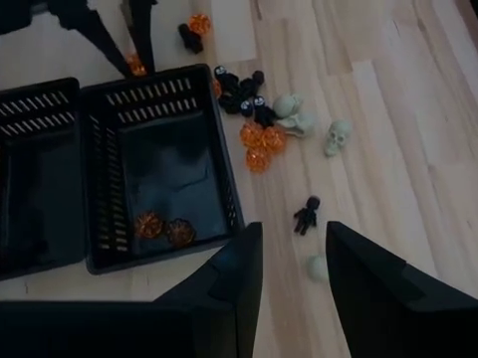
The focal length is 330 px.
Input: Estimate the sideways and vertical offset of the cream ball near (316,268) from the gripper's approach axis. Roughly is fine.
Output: right: 1 inch, then down: 4 inches
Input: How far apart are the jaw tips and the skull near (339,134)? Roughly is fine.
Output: roughly 8 inches
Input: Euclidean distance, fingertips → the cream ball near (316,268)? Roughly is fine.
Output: roughly 7 inches
